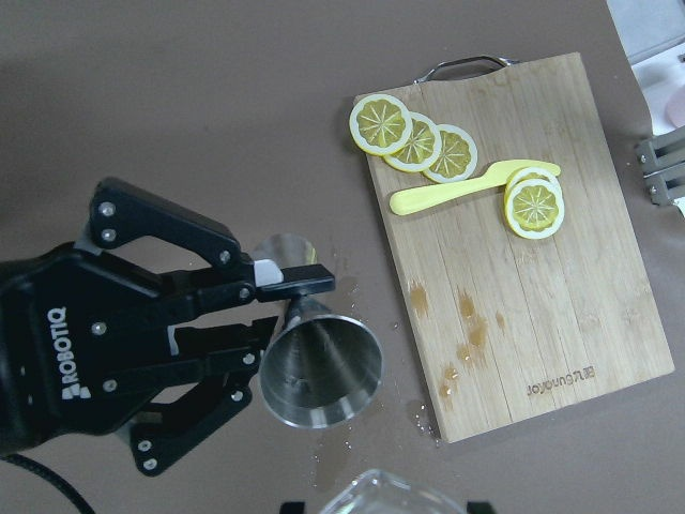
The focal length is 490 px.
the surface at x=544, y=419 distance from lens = 18.5 inches
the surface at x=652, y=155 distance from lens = 19.2 inches
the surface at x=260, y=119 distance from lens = 18.4 inches
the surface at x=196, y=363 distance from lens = 8.3 inches
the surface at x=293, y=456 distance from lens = 17.2 inches
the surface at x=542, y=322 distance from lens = 18.2 inches
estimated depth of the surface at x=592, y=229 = 18.9 inches
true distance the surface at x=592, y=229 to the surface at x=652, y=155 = 3.8 inches
